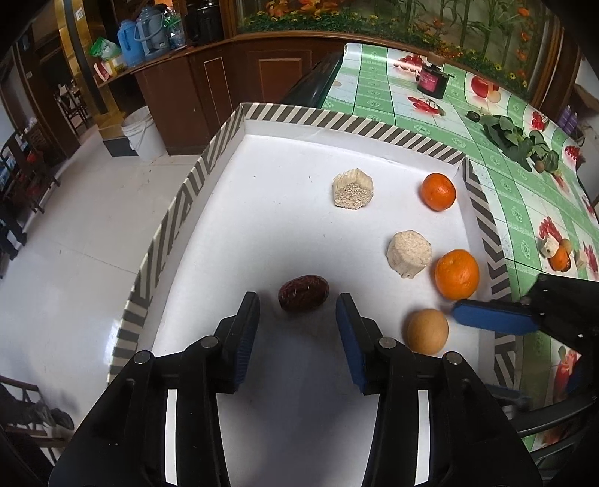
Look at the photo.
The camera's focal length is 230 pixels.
- how wide the dark red date seen at (303, 293) is?
- Roughly 2.0 cm.
- What is the longest dimension of the dark red date seen at (303, 293)?
- Roughly 2.9 cm.
- whats closer to the camera the tan round fruit seen at (427, 331) or the white bucket seen at (143, 130)
- The tan round fruit.
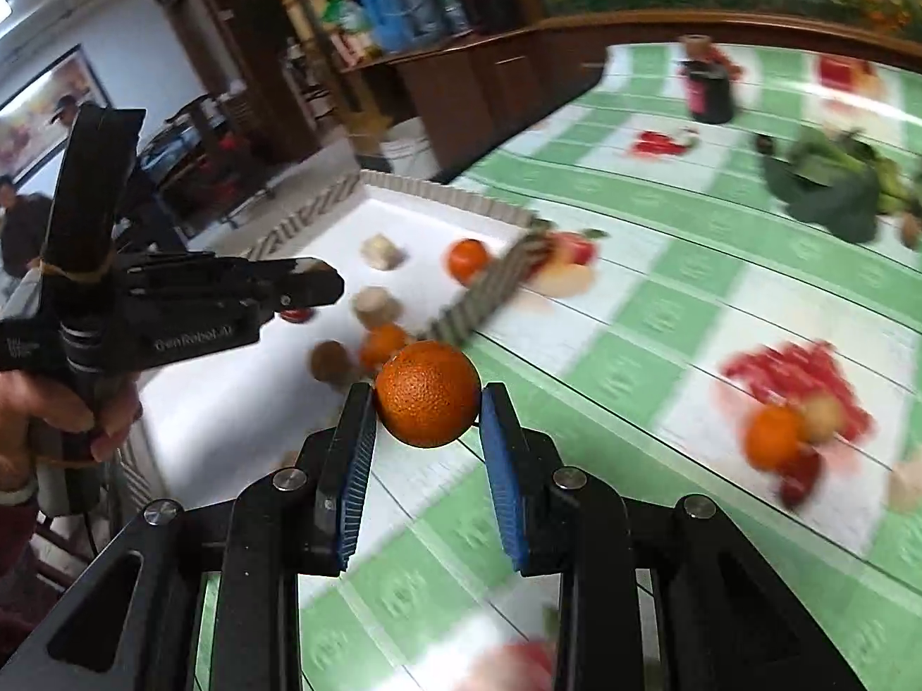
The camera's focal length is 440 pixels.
- how wide the orange seen at (427, 394) is?
- Roughly 3.0 cm.
- whats closer to the camera the green-checked desk seen at (642, 308) or the orange seen at (427, 394)
- The orange.
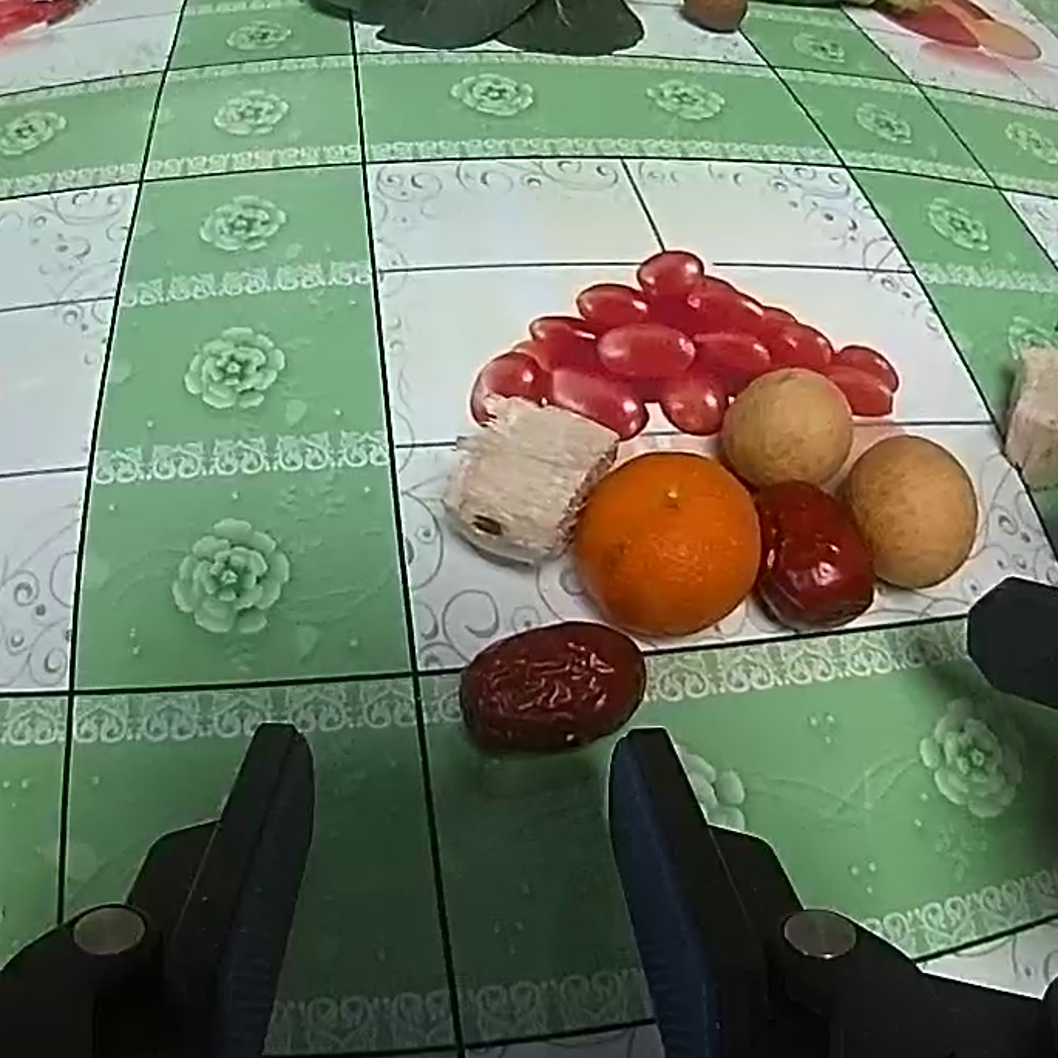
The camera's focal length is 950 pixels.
- how wide the red date seen at (555, 686) is?
- Roughly 1.9 cm.
